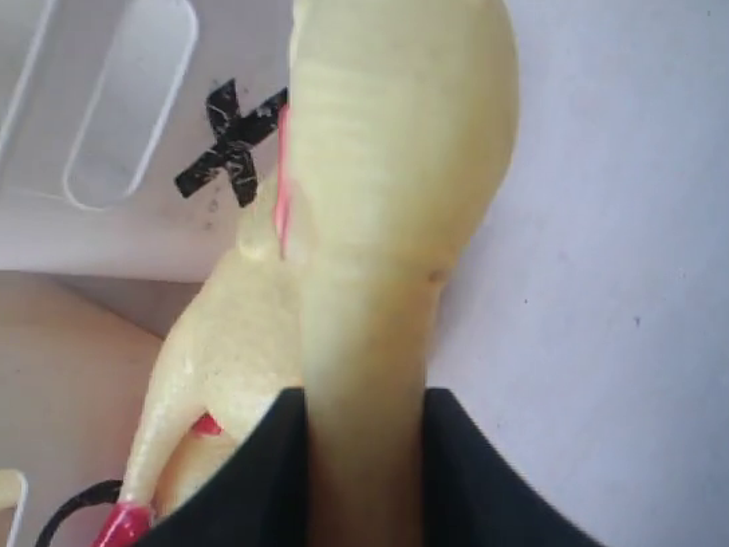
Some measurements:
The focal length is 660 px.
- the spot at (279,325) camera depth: 21 centimeters
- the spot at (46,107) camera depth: 20 centimeters
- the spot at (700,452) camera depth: 21 centimeters
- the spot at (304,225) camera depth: 10 centimeters
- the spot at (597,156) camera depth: 24 centimeters
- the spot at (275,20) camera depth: 26 centimeters
